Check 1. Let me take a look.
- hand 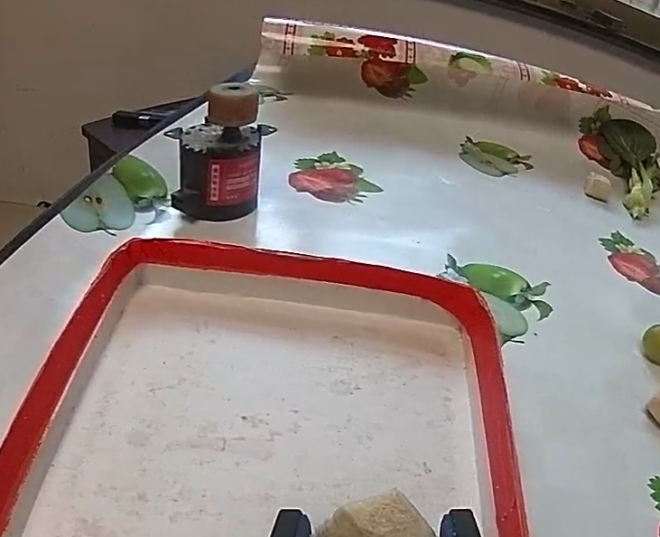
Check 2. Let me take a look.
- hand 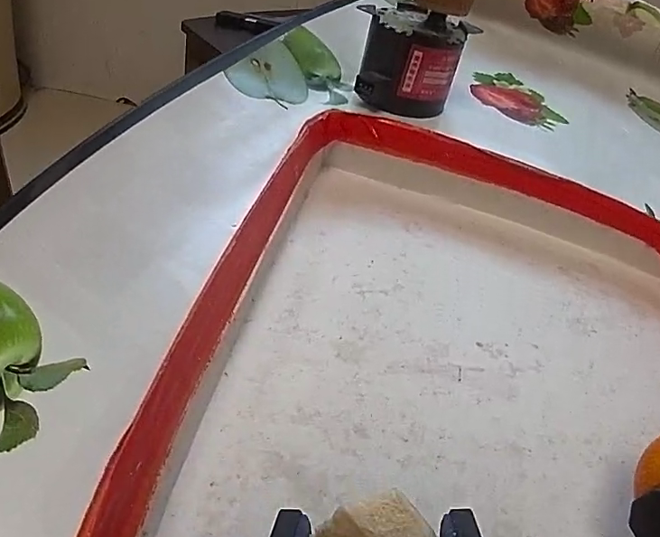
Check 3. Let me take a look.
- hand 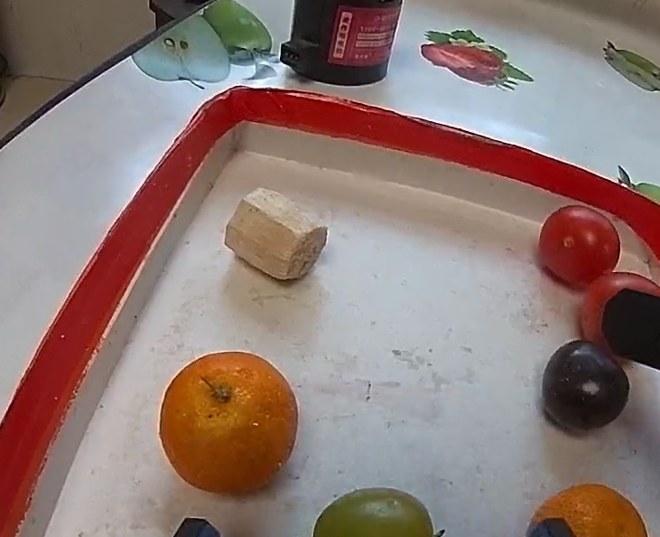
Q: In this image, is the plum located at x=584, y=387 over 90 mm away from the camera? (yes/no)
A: yes
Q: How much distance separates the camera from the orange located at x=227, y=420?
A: approx. 120 mm
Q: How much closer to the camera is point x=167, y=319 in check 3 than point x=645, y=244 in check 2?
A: 75 mm
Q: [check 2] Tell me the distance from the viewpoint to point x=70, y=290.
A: approx. 181 mm
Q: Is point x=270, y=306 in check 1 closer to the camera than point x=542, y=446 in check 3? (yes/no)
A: no
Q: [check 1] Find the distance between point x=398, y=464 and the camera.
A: approx. 233 mm
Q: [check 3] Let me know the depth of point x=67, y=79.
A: approx. 1746 mm
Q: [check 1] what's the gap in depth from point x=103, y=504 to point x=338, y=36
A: approx. 345 mm
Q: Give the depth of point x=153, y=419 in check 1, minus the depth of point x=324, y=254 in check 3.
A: 41 mm
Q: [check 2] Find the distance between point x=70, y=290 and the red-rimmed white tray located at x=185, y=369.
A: approx. 65 mm
